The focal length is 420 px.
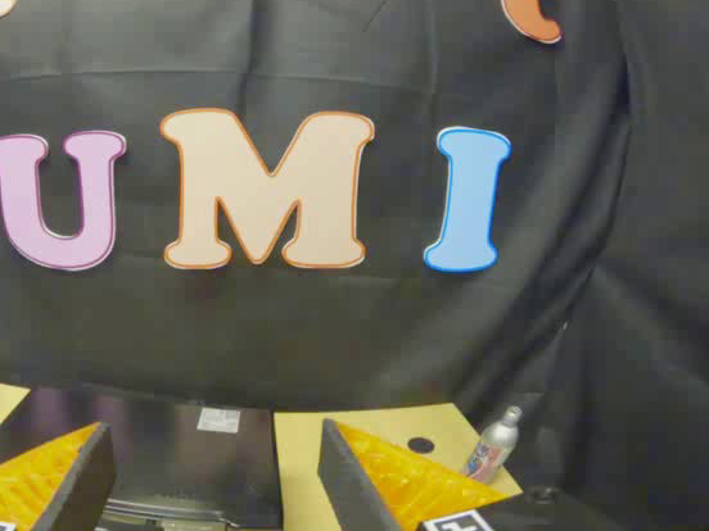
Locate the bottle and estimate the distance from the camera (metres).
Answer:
(493,445), 0.574 metres

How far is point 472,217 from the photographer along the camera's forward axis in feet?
2.586

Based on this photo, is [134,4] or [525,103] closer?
[134,4]

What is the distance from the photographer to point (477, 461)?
59.1 centimetres

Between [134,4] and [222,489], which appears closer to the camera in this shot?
[222,489]

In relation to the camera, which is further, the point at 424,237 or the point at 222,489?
the point at 424,237

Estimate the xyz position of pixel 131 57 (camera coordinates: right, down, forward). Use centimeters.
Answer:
(-35.4, -42.5, 56.8)

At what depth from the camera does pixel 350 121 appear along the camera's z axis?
2.235ft

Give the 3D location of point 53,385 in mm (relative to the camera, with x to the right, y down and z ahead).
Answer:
(-623, 308, 695)

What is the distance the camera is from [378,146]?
2.325 feet

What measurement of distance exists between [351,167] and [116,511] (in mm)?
655

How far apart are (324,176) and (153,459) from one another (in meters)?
0.552

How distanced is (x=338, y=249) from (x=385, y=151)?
21.4 cm

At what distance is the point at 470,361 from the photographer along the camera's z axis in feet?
2.912

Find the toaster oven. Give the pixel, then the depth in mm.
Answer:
[176,471], 353 mm

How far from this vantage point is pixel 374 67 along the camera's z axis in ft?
2.187

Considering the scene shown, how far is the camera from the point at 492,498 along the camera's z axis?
93 millimetres

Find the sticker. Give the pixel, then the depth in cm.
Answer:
(220, 418), 46.7 cm

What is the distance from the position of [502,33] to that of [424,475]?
35.45 inches

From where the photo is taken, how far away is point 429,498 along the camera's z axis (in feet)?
0.315
